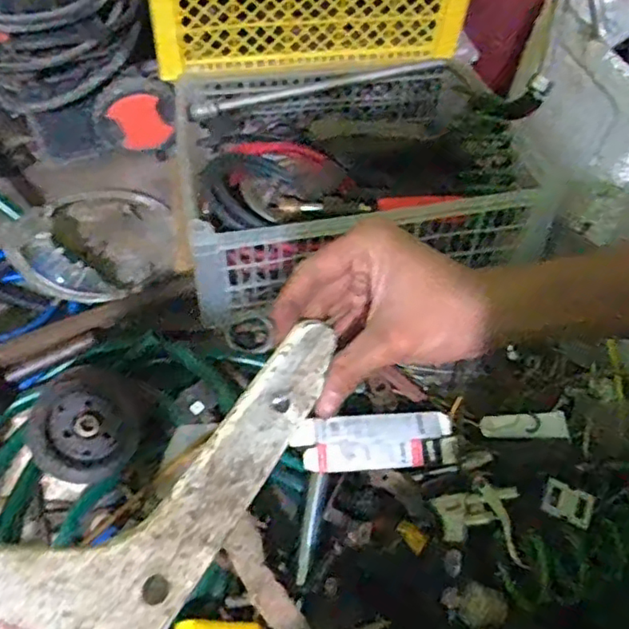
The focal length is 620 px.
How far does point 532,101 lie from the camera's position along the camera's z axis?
0.706 metres

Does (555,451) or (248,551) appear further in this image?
(555,451)

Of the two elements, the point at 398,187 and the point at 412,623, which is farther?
the point at 398,187

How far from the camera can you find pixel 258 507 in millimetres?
624

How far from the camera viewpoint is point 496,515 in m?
0.575

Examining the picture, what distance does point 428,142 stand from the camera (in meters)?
0.764

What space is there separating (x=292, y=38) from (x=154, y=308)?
40.5 cm

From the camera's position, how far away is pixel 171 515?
0.859 feet

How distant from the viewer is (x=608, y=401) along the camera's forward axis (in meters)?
0.680

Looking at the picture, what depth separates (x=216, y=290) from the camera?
27.22 inches

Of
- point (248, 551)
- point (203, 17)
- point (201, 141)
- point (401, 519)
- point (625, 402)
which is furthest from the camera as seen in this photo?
point (201, 141)

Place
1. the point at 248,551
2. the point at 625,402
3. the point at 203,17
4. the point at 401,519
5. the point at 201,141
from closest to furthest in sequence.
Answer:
the point at 248,551 → the point at 401,519 → the point at 625,402 → the point at 203,17 → the point at 201,141

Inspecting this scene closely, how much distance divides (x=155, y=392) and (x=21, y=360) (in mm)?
138

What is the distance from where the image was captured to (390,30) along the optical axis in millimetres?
818

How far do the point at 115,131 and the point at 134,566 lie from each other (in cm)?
72.7

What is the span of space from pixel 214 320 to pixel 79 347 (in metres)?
0.148

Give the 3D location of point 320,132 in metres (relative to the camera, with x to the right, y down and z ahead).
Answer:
(0.008, -0.233, 0.768)

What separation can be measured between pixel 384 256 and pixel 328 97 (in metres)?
0.625

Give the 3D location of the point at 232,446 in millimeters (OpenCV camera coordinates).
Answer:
(-37, 58, 283)

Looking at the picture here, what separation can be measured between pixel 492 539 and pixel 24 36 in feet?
2.447

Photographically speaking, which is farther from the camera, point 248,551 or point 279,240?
point 279,240

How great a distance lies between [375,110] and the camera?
0.907m

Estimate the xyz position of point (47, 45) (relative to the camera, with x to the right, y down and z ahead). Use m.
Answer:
(-0.322, -0.325, 0.720)
